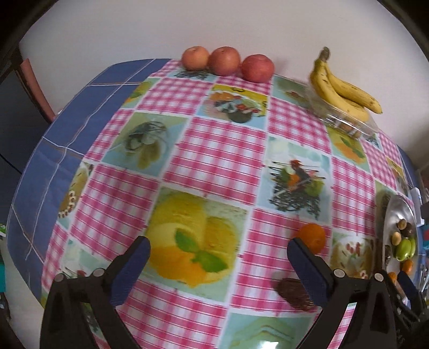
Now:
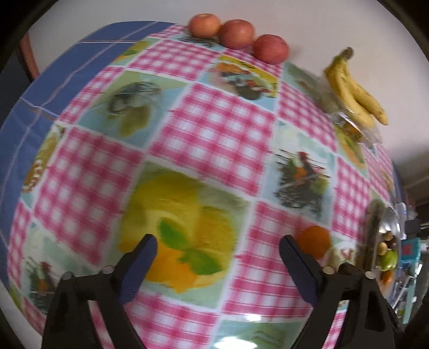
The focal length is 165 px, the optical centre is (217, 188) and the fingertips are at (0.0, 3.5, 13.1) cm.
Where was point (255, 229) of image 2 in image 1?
[254, 232]
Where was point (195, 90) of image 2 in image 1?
[194, 123]
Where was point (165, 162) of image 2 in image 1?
[175, 186]
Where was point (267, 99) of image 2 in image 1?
[257, 118]
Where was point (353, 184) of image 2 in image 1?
[353, 180]
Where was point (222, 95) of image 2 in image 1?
[217, 124]
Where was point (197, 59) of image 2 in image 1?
[193, 94]
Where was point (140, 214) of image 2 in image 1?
[159, 227]
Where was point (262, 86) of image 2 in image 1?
[252, 107]
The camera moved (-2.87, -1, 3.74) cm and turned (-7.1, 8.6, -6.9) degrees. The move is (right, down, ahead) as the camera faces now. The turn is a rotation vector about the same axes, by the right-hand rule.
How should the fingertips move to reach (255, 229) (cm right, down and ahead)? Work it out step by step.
In image 1: (254, 232)
Lens distortion: small
With the camera's turn undone = (254, 232) rotated by (7.1, -8.6, 6.9) degrees = (224, 213)
Parallax in x = 224 - 255 = -31 px
Pixels from centre = 224 - 217 = 7 px
Depth = (focal length * move right - pixels from centre * move ahead) / parallax = (165 * (-2.87) - 7 * 3.74) / (-31) = (-473.55 - 26.18) / (-31) = -499.73 / (-31) = 16.1 cm
Right of the camera ≈ 3.9 cm
Down from the camera ≈ 4.1 cm
Offset = (right, down, depth) - fingertips = (3.9, 4.1, 16.1) - (0.0, 3.5, 13.1) = (3.9, 0.6, 3.0) cm
Between the fingers? no
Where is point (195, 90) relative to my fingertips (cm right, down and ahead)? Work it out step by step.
In image 1: (194, 123)
Lens distortion: too large to triangulate
Depth by eye ≈ 19.0 cm
Right of the camera ≈ -2.8 cm
Down from the camera ≈ -13.0 cm
Offset = (right, down, depth) - fingertips = (-2.8, -13.0, 19.0) - (0.0, 3.5, 13.1) = (-2.8, -16.5, 5.9) cm
Between the fingers? no
